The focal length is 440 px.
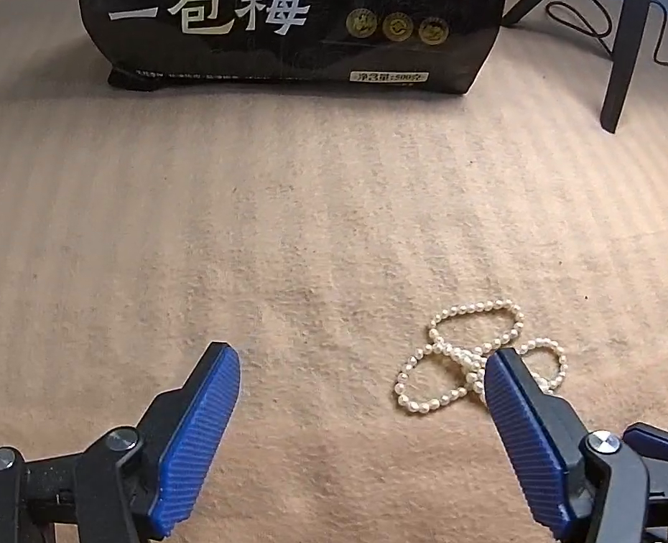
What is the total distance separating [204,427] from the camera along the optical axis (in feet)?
0.308

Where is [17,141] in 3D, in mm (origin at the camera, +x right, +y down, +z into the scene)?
(-194, -74, 211)

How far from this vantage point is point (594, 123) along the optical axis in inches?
10.36

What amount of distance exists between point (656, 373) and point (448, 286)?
0.121 m

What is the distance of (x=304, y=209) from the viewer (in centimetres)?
20.5

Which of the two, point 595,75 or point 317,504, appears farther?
point 595,75

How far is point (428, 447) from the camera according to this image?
158 millimetres

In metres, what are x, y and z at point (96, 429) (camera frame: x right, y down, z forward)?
(-0.094, 0.064, 0.149)

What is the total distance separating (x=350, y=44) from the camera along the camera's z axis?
221 millimetres

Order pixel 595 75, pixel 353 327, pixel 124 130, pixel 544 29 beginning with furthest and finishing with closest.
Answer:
1. pixel 544 29
2. pixel 595 75
3. pixel 124 130
4. pixel 353 327

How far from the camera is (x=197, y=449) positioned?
89 mm

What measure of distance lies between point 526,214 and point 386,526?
0.165 metres

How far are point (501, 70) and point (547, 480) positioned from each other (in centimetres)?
28.9

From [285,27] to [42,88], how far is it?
6.85 inches

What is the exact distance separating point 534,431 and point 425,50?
8.34 inches

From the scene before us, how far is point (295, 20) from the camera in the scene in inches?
8.27

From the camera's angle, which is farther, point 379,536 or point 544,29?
point 544,29

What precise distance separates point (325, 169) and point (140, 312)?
0.112m

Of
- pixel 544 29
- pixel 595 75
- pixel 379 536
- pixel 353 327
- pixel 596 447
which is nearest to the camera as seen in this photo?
pixel 596 447

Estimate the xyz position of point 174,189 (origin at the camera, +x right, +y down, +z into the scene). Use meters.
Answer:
(-0.078, -0.039, 0.204)

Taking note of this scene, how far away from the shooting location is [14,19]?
26.9cm

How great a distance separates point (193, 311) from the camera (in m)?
0.177

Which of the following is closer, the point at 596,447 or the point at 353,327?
the point at 596,447
